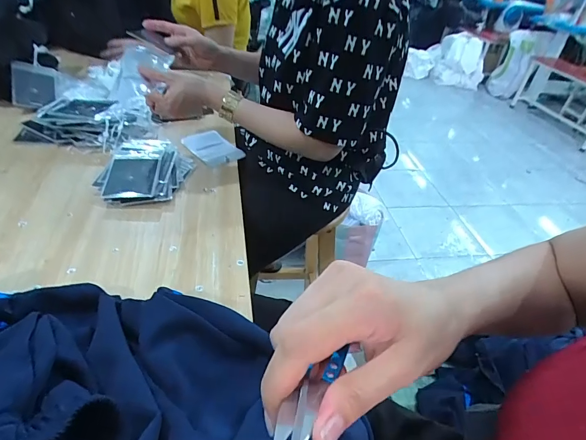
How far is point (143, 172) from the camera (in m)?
0.686
